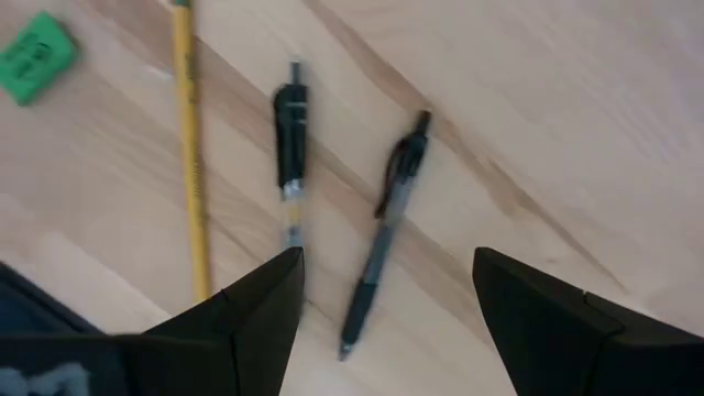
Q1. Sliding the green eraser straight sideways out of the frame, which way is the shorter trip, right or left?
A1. Left

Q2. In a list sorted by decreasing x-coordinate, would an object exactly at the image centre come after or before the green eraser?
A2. Before

